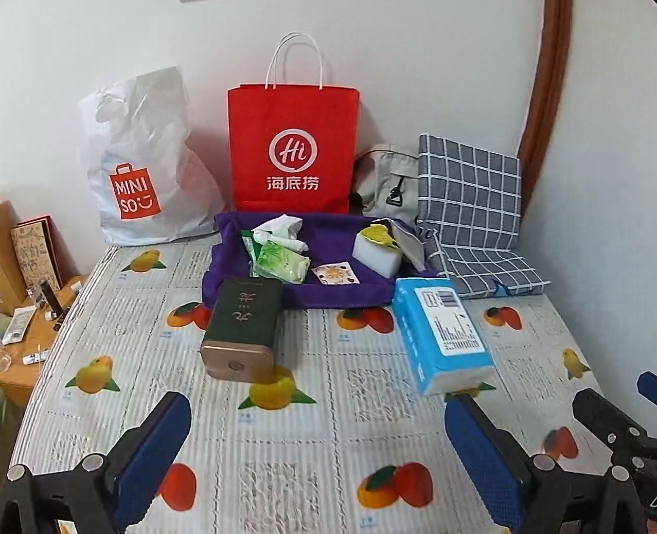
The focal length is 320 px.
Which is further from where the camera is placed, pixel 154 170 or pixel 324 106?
pixel 324 106

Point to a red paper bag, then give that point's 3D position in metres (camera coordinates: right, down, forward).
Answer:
[293,149], at (-0.062, -0.214, 0.545)

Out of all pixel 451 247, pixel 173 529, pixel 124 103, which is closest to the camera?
pixel 173 529

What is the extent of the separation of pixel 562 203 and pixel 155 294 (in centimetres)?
90.2

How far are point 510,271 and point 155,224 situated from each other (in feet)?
2.192

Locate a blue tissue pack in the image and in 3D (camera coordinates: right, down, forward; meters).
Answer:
(444, 334), at (0.143, 0.079, 0.362)

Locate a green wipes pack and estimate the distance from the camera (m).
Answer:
(282, 265), 0.461 m

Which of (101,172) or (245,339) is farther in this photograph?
(101,172)

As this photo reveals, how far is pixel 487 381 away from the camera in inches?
14.88

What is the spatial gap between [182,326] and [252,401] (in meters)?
0.155

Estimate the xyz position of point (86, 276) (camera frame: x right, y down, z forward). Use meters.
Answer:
(-0.690, 0.004, 0.714)

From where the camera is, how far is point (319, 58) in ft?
1.799

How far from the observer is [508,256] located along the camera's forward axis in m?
0.609

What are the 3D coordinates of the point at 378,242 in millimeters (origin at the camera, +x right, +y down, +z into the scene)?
(76, -39, 480)

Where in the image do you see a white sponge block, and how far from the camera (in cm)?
(377,252), 50.5 cm

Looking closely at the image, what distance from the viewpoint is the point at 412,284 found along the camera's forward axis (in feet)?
1.413

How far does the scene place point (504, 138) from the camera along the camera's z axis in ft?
2.280

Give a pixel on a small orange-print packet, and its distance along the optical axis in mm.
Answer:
[336, 274], 512 mm

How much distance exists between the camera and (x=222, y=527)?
0.209 m

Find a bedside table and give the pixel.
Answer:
(28,343)

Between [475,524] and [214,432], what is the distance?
0.305 metres

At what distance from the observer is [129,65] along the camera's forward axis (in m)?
0.468

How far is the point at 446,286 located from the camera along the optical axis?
1.428 ft
